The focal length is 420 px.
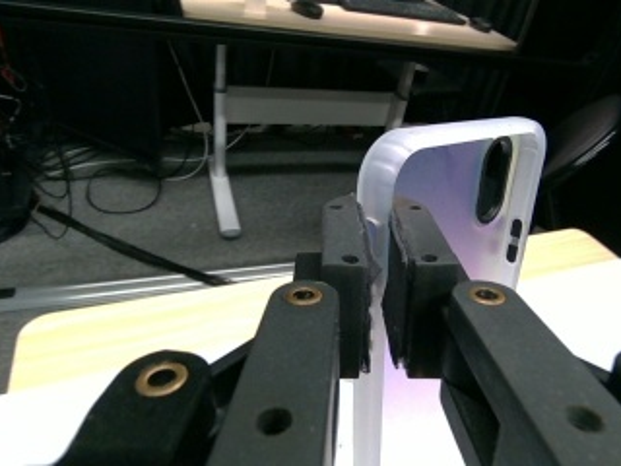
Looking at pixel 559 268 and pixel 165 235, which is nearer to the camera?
pixel 559 268

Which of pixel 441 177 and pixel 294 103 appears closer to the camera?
pixel 441 177

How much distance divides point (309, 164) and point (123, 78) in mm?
838

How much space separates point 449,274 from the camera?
3.12 inches

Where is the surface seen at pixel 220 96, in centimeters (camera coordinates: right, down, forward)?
(-32.2, -49.4, 154.7)

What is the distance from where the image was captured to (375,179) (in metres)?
0.107

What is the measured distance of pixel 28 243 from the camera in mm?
1382

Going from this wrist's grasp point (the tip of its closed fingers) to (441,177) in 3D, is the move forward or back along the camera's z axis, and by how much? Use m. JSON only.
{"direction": "forward", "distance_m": 0.047}

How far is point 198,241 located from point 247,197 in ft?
1.064

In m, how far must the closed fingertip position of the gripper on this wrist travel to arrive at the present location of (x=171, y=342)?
0.362

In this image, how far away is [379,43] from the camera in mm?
1022

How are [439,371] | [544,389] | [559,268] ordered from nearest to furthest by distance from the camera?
[544,389] → [439,371] → [559,268]

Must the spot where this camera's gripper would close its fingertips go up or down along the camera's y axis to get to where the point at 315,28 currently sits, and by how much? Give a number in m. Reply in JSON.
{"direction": "up", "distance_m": 0.494}

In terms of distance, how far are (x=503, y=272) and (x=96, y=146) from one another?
1912mm

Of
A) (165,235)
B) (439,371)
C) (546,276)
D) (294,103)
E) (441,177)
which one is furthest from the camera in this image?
(294,103)

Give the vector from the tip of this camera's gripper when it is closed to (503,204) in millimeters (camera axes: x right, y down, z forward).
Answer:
(63, -14, 63)

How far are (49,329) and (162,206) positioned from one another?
4.044 feet

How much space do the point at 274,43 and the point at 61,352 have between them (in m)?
0.783

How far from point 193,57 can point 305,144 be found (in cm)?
66.4

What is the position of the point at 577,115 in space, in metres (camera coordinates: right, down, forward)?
(0.661, -0.291, 0.987)

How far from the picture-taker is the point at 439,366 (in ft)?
0.277

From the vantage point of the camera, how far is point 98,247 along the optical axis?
1.411 m

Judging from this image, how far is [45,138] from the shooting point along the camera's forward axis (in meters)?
1.740

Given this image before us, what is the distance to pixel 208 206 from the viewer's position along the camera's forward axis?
163.6 cm

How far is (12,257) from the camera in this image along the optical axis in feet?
4.376

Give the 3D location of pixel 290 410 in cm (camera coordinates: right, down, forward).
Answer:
(-0.2, 2.2, 5.2)

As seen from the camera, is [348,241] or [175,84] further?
[175,84]
